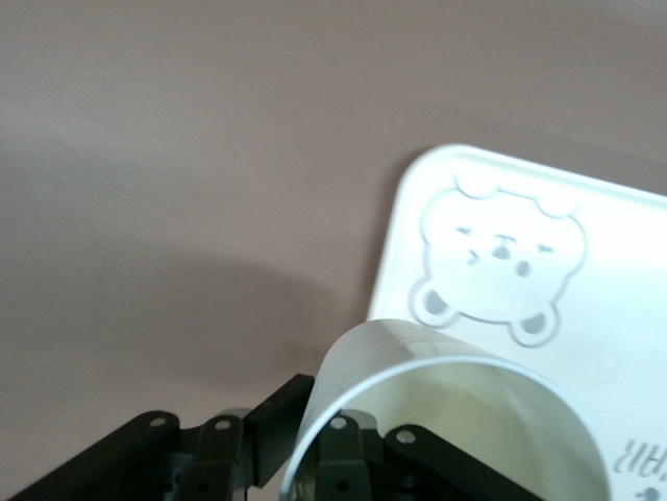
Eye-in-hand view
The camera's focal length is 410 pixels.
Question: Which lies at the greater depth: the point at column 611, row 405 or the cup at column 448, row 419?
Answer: point at column 611, row 405

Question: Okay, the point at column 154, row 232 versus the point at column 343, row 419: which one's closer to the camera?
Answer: point at column 343, row 419

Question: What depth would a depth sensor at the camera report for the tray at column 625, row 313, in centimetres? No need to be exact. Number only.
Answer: 25

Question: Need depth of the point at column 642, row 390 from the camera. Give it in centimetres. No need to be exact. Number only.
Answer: 25

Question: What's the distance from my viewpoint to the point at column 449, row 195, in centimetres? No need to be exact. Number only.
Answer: 23

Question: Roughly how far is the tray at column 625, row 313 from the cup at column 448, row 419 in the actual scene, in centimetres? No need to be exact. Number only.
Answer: 15

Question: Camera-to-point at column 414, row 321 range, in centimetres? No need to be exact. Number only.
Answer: 24

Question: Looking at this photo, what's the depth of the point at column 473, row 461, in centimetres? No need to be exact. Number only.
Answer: 10

